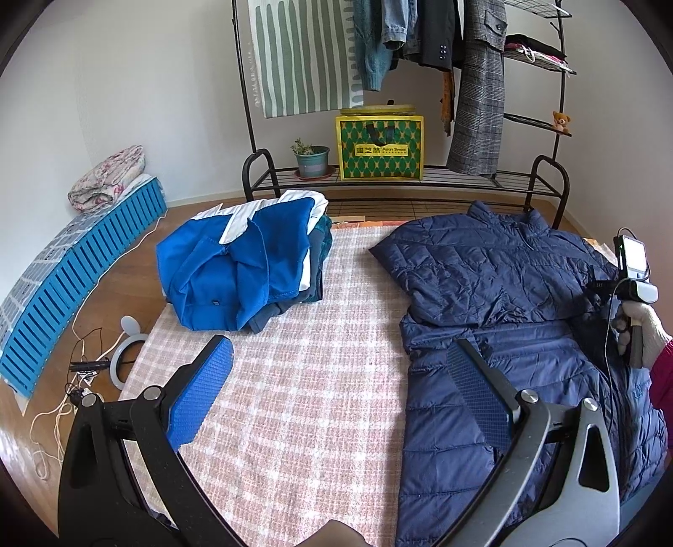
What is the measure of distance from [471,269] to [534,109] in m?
1.45

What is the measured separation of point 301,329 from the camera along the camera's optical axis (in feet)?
1.27

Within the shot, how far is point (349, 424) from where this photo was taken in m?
0.27

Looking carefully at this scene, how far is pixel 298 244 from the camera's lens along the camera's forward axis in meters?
0.36

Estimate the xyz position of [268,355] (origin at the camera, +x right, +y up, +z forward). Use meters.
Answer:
(-0.103, -0.133, 0.361)

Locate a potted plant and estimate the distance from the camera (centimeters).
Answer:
(311, 158), 102.5 centimeters

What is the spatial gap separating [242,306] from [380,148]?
81.8 cm

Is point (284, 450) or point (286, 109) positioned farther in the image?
point (286, 109)

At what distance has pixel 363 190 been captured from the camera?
1.42m

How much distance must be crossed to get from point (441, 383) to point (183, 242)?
0.51m

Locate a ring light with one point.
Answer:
(126, 358)

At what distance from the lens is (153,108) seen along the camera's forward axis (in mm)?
1210

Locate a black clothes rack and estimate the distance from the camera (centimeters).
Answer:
(404,181), 98.5 centimeters

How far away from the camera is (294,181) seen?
1105 mm

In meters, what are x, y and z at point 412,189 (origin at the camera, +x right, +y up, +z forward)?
(0.428, 0.437, 1.396)

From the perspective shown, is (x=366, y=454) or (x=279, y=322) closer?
(x=366, y=454)

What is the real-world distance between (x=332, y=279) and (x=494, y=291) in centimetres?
28.2

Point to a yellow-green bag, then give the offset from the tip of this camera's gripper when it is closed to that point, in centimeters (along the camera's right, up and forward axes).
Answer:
[379, 147], offset (15.8, 48.7, 78.2)

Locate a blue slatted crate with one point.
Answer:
[76, 269]

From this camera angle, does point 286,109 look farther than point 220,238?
Yes

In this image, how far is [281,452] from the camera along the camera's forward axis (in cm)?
24.5

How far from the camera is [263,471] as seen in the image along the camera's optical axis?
0.23 meters

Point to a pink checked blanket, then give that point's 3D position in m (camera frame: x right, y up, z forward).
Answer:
[303,379], at (-0.046, -0.152, 0.323)
